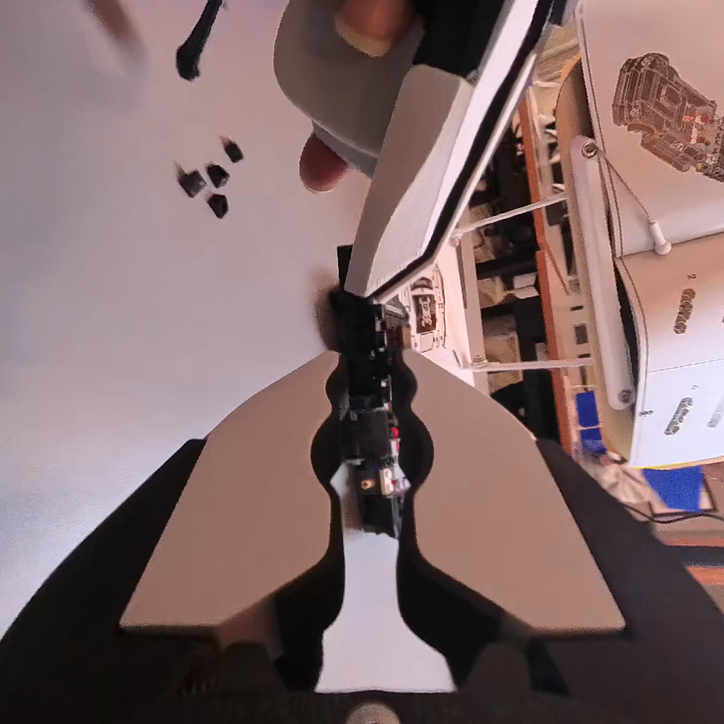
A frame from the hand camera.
1. How far is the spot at pixel (x=270, y=366) away from the spot at pixel (x=709, y=282)? In metres, please. Roughly is fine. Leave out the unit.
0.32
2. How far is the spot at pixel (x=395, y=326) away from the spot at pixel (x=372, y=339)? In metres, please. Roughly is fine. Leave out the unit.
0.19
3. How far is the spot at pixel (x=479, y=462) away from the spot at pixel (x=363, y=274)? In metres, please. Roughly is fine. Leave out the unit.
0.06
4. Tell me the distance from the camera to the spot at pixel (x=270, y=366). In metres, please. Roughly is fine. Leave out the unit.
0.25
5. Need depth of the spot at pixel (x=709, y=282) from the camera. In metres, please. Roughly is fine. Leave out the unit.
0.35
6. Which object has the greater depth, the spot at pixel (x=479, y=462) or the spot at pixel (x=395, y=326)?
spot at pixel (x=395, y=326)
